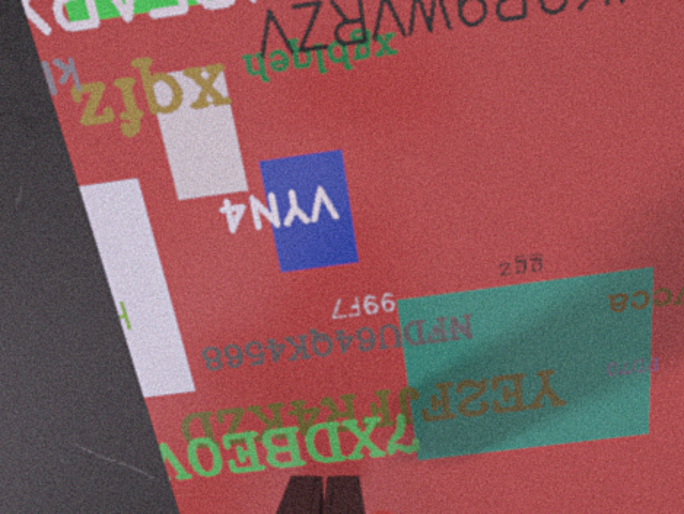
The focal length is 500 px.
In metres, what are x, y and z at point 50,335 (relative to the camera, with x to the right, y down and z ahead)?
(-0.075, 0.020, 0.134)

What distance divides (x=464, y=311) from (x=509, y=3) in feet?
0.201

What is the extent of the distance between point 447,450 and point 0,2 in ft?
0.460

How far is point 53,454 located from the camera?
145 millimetres

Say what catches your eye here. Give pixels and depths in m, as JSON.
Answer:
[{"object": "book", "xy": [423, 238], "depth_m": 0.105}]

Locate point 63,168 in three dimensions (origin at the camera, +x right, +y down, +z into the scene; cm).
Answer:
(-6.5, -2.1, 12.1)

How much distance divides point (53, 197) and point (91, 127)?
0.102ft

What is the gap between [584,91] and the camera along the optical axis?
3.72 inches

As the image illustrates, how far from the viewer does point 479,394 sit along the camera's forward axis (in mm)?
115

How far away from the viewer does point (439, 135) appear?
0.098 m

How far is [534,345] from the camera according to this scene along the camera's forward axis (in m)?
0.111

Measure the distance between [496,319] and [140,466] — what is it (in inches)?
4.23

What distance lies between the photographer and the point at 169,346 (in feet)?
0.377

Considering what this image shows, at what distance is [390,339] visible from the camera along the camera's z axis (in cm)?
11.2

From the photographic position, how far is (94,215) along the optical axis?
0.107m

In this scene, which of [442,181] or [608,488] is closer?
[442,181]
